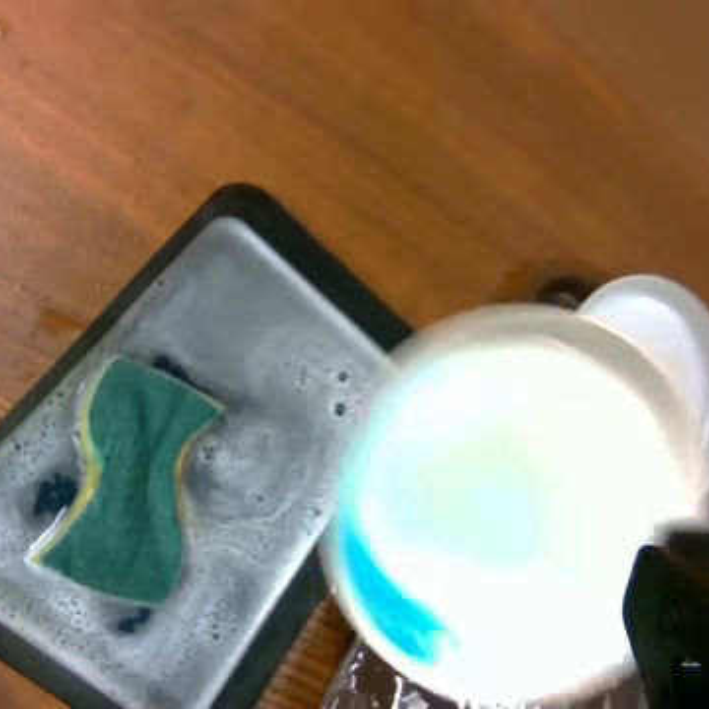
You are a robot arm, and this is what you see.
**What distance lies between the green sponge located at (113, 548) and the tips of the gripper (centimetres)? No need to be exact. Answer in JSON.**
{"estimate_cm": 27}

